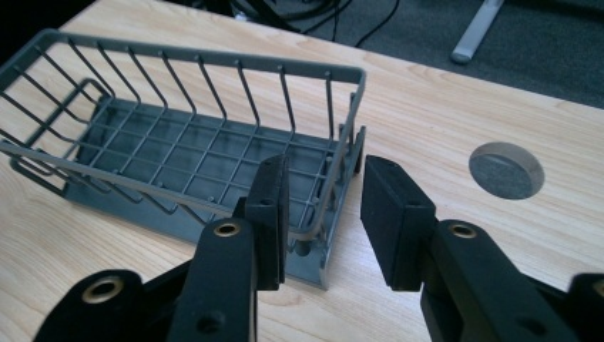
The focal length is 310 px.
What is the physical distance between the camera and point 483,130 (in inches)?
9.79

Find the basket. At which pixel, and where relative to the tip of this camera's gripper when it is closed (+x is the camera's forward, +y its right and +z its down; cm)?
(177, 150), offset (12.6, -10.4, -2.2)

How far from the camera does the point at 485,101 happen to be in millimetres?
263

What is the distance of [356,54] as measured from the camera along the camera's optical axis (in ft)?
1.031

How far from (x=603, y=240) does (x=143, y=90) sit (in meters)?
0.407

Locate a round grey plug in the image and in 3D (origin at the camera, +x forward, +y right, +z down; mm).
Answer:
[506, 170], at (238, 159, 0)

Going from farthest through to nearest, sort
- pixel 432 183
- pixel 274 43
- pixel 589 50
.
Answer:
1. pixel 589 50
2. pixel 274 43
3. pixel 432 183

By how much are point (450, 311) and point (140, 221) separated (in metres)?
0.229

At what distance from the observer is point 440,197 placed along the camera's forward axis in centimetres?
22.4

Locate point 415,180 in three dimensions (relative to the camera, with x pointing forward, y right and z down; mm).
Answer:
(234, 86, 7)

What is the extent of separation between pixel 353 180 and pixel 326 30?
1233 mm

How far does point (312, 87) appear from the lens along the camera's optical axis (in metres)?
0.299

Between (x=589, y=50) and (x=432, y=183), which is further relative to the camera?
(x=589, y=50)

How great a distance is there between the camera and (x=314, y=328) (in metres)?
0.191

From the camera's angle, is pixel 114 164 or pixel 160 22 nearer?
pixel 114 164

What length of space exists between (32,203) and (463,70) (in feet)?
4.051

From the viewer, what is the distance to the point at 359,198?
23.2 centimetres

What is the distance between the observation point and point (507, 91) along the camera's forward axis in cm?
26.5

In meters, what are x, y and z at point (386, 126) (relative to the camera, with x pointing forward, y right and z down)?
(0.264, 0.073, -0.038)
